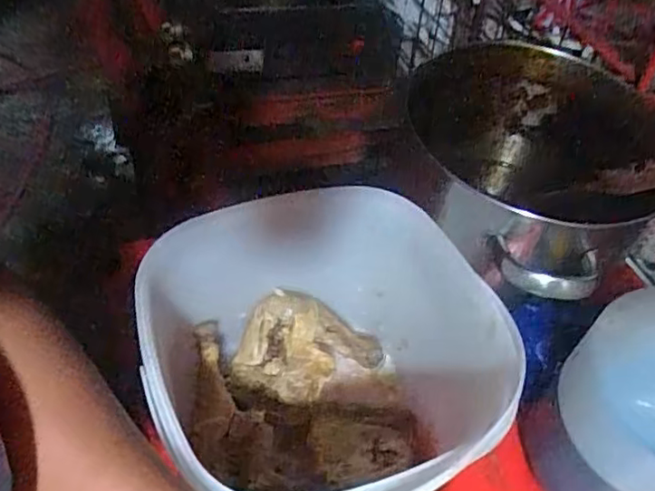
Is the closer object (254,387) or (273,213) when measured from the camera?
(273,213)

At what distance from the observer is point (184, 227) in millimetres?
420

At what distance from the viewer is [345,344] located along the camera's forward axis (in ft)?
1.69

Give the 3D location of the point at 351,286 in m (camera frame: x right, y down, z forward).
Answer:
(0.020, 0.036, 0.530)

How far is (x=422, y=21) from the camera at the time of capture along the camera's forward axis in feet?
3.50

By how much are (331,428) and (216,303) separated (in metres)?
0.14

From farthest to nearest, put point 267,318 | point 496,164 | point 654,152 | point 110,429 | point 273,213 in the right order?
point 496,164 → point 654,152 → point 267,318 → point 273,213 → point 110,429

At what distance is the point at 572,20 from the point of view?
2.750ft

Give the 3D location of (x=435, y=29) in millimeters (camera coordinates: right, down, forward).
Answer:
(189, -378, 1085)

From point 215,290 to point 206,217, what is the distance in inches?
3.41

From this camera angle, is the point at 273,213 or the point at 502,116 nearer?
the point at 273,213

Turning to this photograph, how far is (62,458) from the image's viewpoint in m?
0.28

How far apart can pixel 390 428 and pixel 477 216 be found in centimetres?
18.2

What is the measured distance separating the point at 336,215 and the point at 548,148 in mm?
319

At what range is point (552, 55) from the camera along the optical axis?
0.61 meters

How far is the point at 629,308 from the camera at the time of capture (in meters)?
0.41

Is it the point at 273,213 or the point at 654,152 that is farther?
the point at 654,152

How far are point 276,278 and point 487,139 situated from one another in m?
0.32

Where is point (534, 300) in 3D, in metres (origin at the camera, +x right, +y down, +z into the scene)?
(0.174, 0.046, 0.511)

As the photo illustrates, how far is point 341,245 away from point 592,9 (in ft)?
1.94

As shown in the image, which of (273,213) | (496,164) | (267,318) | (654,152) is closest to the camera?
(273,213)

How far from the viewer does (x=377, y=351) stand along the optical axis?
520 mm

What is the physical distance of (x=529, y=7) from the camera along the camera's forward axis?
0.88 m
